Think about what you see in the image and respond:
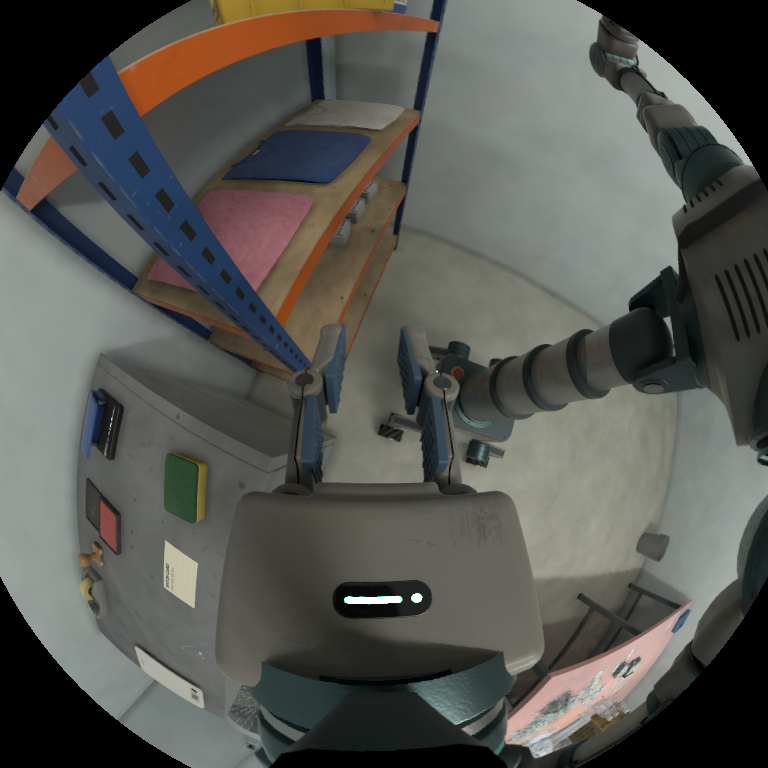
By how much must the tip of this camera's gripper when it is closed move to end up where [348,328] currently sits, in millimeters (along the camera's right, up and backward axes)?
(-155, 239, -1016)

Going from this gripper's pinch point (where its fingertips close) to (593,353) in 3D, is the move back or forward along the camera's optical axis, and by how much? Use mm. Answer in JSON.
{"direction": "forward", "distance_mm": 160}

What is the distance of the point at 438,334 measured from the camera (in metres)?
1.284

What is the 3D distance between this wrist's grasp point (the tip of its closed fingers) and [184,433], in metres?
0.362

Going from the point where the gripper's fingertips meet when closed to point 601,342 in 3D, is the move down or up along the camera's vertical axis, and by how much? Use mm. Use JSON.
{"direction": "up", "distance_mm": 47}

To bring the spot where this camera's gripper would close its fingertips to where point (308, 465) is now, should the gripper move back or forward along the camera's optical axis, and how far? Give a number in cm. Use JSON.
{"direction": "back", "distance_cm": 5.9}

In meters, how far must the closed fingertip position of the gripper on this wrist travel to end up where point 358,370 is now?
1.095

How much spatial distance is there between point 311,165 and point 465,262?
3.890ft

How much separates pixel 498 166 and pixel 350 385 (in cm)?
124.6

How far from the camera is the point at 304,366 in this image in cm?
58.8

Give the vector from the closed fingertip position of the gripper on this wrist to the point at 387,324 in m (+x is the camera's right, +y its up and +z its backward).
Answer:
(0.024, 0.284, -1.138)

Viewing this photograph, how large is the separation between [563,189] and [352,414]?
57.24 inches

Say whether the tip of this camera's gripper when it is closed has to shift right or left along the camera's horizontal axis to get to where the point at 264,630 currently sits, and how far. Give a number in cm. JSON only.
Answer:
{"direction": "left", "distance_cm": 1.7}

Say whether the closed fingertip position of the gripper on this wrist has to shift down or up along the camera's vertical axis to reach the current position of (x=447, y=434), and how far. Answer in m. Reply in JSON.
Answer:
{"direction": "down", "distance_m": 0.031}

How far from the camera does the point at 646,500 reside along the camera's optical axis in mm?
1212

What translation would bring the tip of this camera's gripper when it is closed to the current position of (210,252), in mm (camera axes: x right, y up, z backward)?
(-149, 104, -39)

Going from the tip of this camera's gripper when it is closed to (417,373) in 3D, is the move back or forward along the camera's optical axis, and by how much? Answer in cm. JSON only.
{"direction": "back", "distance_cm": 2.6}

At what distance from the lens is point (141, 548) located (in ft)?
0.858

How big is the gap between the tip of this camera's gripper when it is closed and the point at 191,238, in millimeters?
182

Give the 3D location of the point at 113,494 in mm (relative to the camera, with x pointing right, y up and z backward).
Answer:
(-533, -218, -272)
